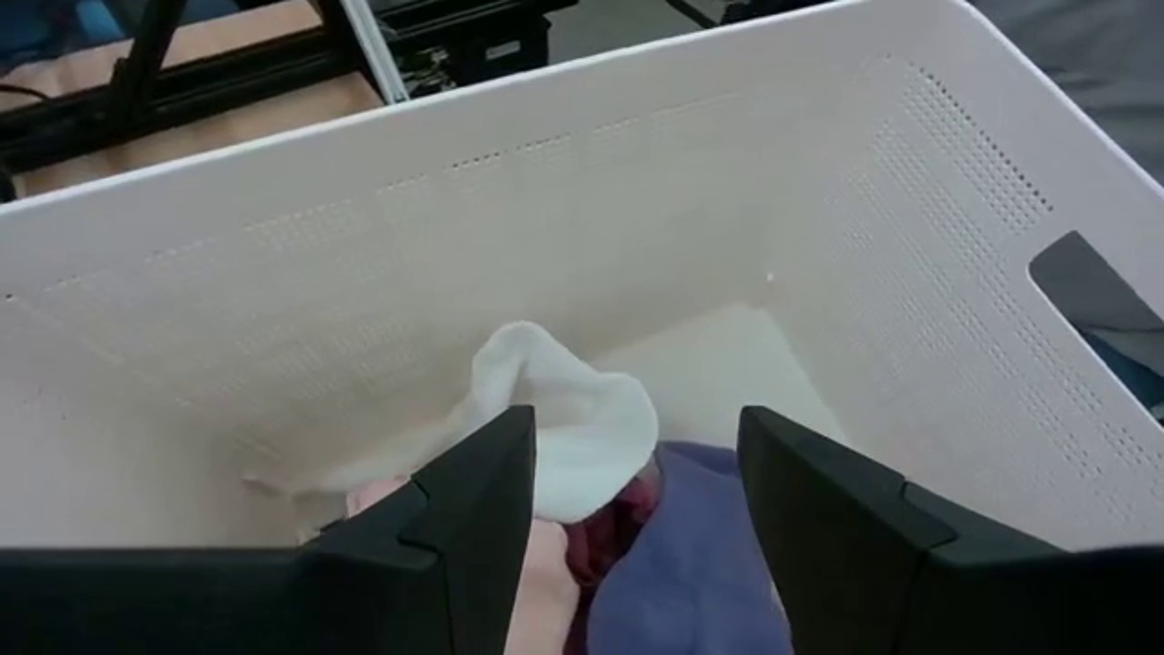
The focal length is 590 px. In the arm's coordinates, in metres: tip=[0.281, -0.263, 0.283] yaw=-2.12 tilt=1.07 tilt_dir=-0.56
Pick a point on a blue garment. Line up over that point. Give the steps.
Blue garment: pixel (684, 599)
Spot straight below the gripper: (613, 628)
Error right in the picture ≈ 0.028 m
Error up in the picture ≈ 0.012 m
Picture right, in the arm's axes = (cos(yaw), sin(yaw)) = (cos(-2.12), sin(-2.12)) = (-0.522, -0.853)
Picture up, in the arm's axes = (-sin(yaw), cos(yaw)) = (0.853, -0.522)
Move = error right × picture right + error up × picture up = 0.028 × (-0.522, -0.853) + 0.012 × (0.853, -0.522) = (-0.004, -0.030) m
New position = tip + move = (0.281, -0.263) + (-0.004, -0.030) = (0.277, -0.293) m
Length of the move = √((-0.004)² + (-0.030)²) = 0.030 m
Already lined up (within 0.02 m)? 0.030 ≥ 0.02, so no
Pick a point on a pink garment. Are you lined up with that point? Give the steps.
Pink garment: pixel (548, 588)
Spot straight below the gripper: (613, 628)
Error right in the picture ≈ -0.023 m
Error up in the picture ≈ 0.011 m
Picture right, in the arm's axes = (cos(yaw), sin(yaw)) = (cos(-2.12), sin(-2.12)) = (-0.522, -0.853)
Picture up, in the arm's axes = (-sin(yaw), cos(yaw)) = (0.853, -0.522)
Move = error right × picture right + error up × picture up = -0.023 × (-0.522, -0.853) + 0.011 × (0.853, -0.522) = (0.021, 0.014) m
New position = tip + move = (0.281, -0.263) + (0.021, 0.014) = (0.302, -0.249) m
Length of the move = √(0.021² + 0.014²) = 0.025 m
Lined up (within 0.02 m)? 0.025 ≥ 0.02, so no
